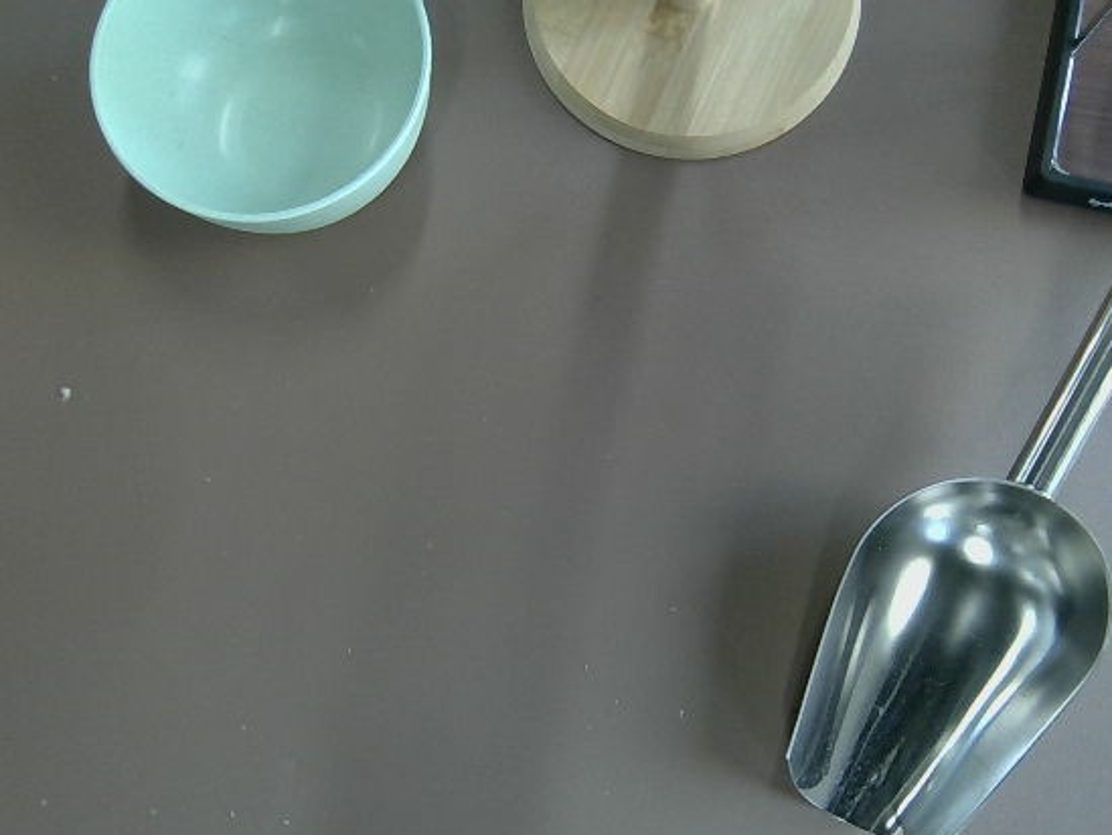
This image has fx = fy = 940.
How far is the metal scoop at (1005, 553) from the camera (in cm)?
34.5
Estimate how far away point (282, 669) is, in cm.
39.0
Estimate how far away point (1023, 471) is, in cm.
35.3
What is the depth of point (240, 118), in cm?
41.3
